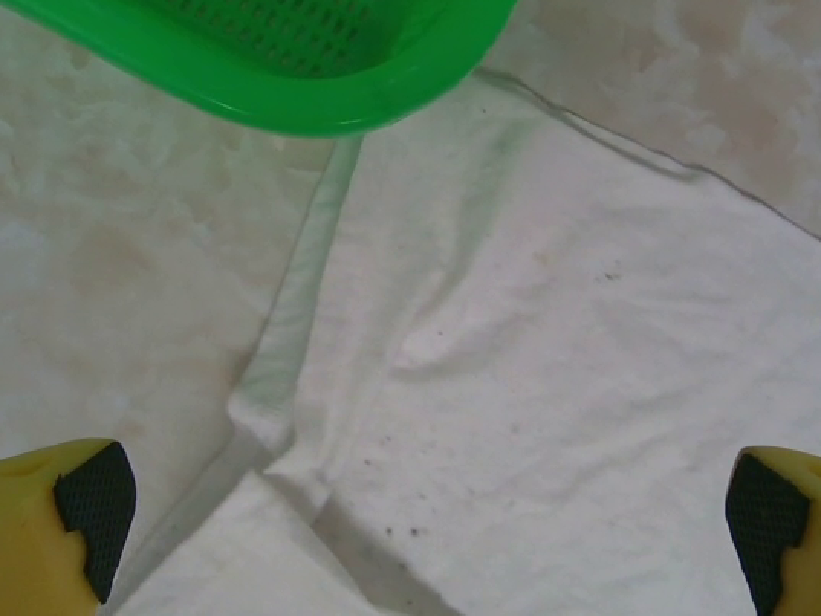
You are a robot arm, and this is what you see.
Relative to my fingers, the green plastic basket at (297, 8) is on my left.
With respect to the fingers, the cloth at (561, 324) is located on the right.
In the gripper's forward direction, the gap from the tips to the cloth at (561, 324) measures six inches.
Seen from the wrist camera, the green plastic basket sits off the gripper axis vertically, at two inches up.
The green plastic basket lies ahead of the gripper tips, along the gripper axis, by eight inches.
